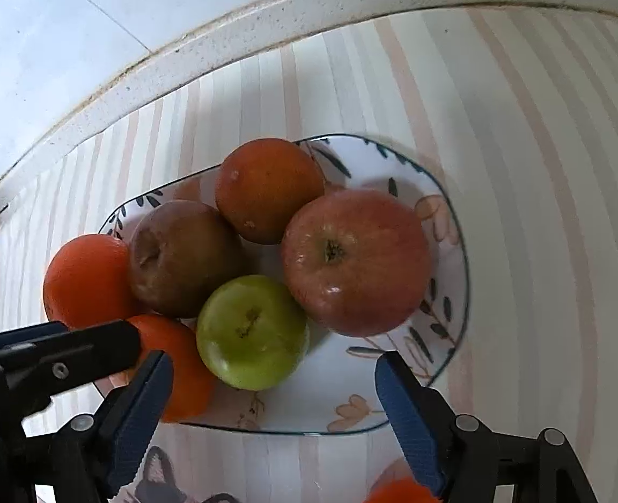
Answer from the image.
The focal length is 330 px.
Input: What depth would a depth sensor at the camera report for the spot at <36, 195>?
Output: 0.354 metres
Input: need distance the spot at <149, 139> to the spot at <473, 439>
Output: 0.322 metres
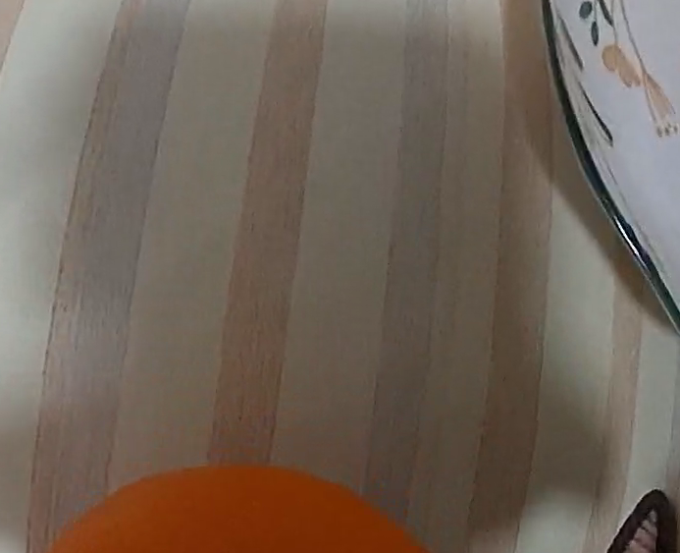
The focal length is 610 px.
Input: What depth would a depth sensor at the camera report for the spot at <58, 303>?
Output: 0.116 metres
Input: need distance the spot at <495, 447> to the spot at <573, 312>
Output: 0.041 metres
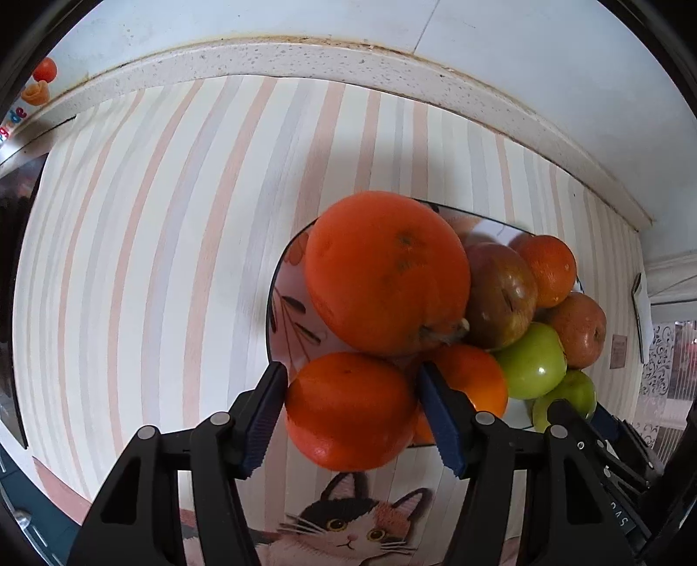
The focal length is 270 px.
Input: What depth would a depth sensor at the camera report for the spot at <421, 76>?
Output: 0.173 metres
Input: need distance the spot at <536, 435> to the spot at <462, 492>
Output: 0.175 metres
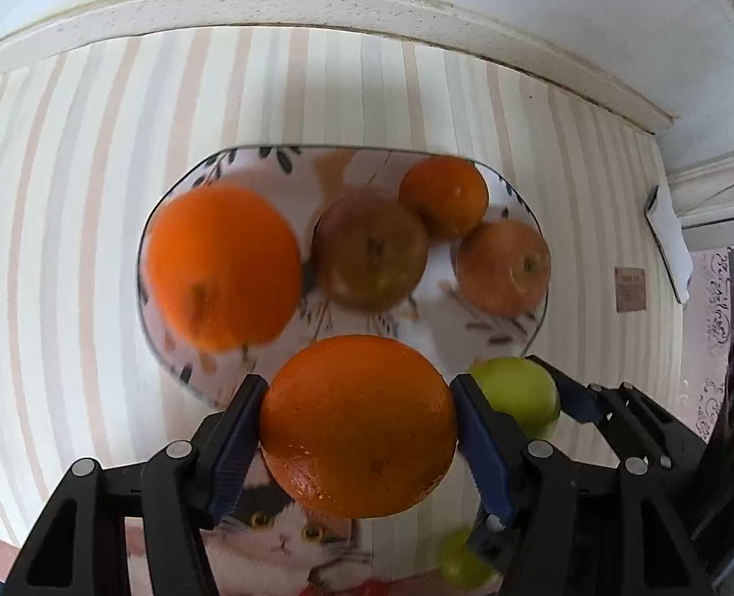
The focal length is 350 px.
Input: What depth would a depth sensor at the camera report for the spot at <328, 10>?
Output: 0.208 metres
Input: need distance the spot at <328, 10> to the spot at <438, 86>
Output: 0.112 metres
